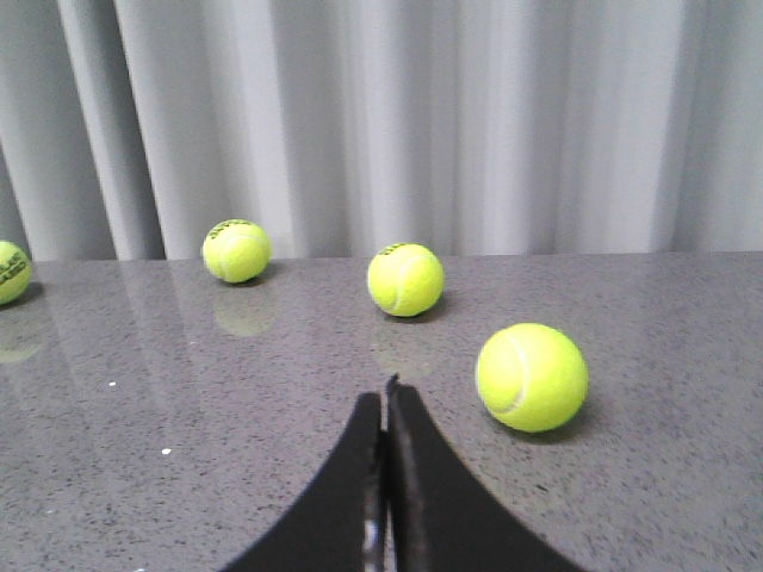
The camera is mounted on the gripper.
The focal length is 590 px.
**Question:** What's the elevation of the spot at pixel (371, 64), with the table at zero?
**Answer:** 207 millimetres

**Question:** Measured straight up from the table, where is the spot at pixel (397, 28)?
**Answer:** 239 millimetres

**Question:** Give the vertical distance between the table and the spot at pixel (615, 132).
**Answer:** 124 millimetres

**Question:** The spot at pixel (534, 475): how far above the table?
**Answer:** 0 millimetres

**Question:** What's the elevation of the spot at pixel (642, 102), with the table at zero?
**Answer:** 154 millimetres

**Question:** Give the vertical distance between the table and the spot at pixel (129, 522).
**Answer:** 0 millimetres

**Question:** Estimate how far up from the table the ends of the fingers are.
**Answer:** 167 millimetres

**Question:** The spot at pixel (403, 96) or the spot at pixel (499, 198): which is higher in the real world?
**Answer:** The spot at pixel (403, 96)

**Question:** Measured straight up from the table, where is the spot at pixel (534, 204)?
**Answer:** 50 millimetres

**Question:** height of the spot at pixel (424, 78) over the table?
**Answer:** 189 millimetres

